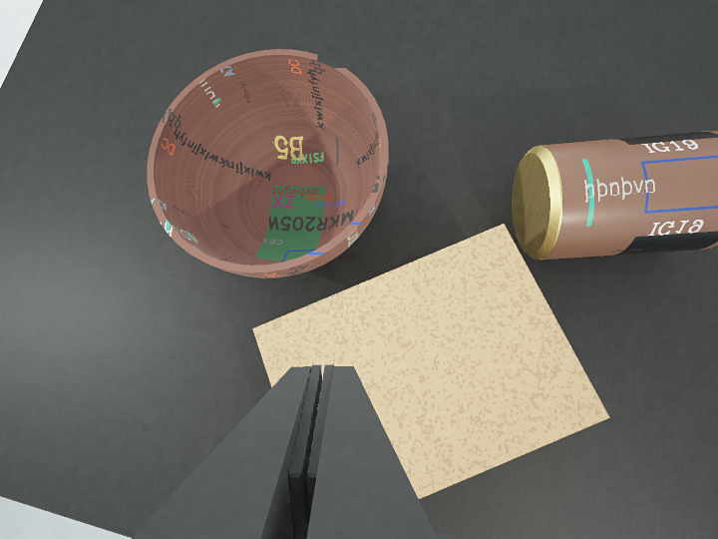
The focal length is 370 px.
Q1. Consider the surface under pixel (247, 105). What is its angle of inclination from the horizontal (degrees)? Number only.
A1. 67

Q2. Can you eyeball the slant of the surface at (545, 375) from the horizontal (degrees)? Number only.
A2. 0

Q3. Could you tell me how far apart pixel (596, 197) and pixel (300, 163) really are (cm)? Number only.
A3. 21.2

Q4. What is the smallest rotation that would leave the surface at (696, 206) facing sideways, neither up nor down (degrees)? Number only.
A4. 57

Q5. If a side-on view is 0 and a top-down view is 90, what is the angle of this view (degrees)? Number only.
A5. 76

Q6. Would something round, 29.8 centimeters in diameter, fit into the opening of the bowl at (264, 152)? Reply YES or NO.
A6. NO

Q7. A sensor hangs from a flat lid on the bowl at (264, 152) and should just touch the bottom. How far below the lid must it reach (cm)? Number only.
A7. 7.2

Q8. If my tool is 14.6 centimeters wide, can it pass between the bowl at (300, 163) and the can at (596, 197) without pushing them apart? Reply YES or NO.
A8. NO

